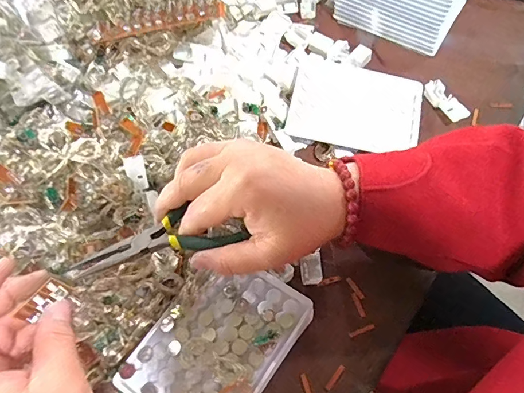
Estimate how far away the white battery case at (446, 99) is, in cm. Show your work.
Edges: (426, 83), (463, 120)
Physical size ≈ 5.4 cm
Size in pixels = √((463 - 426)² + (120 - 83)²) = 52 px
Focal length ≈ 410 px
Distance from the camera = focal length × physical size / size in pixels = 410 × 5.4 / 52 = 42.6 cm
